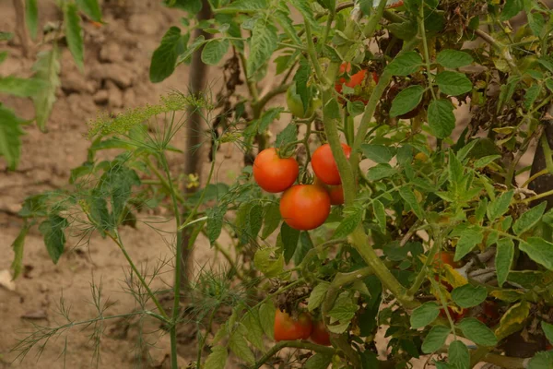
Prompt: Do you know how wide the cluster of tomatoes at column 301, row 196 is?
a: 0.13 m
b: 0.19 m
Response: a

Prompt: Across, is the ripe tomato at column 305, row 207 bigger than 0.1 m?
a: No
b: Yes
Response: a

Prompt: What gripper opening do I need for the orange tomato at column 275, row 171?
a: 0.15 m
b: 0.04 m
c: 0.10 m
d: 0.06 m
Response: d

Prompt: Tell me how far into the scene the ripe tomato at column 305, row 207 sits, measured from the camera.
a: 1.47 m
b: 2.31 m
Response: a

Prompt: how long is the thing, the feathery dill foliage at column 144, row 113
a: 0.11 m
b: 0.07 m
c: 0.17 m
Response: c

